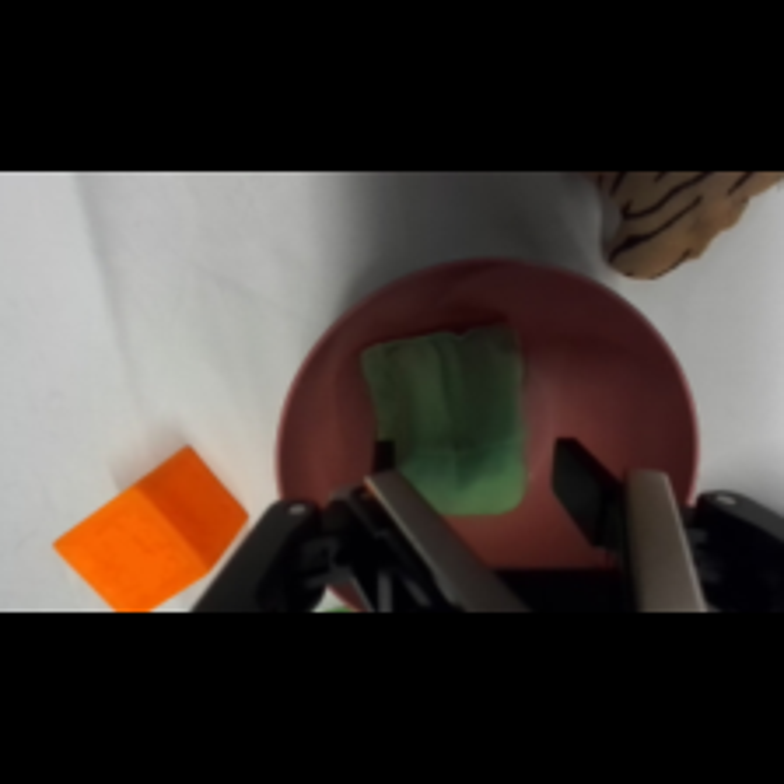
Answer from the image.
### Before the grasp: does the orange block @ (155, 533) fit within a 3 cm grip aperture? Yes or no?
no

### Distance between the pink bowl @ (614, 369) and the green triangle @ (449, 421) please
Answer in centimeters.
8.0 cm

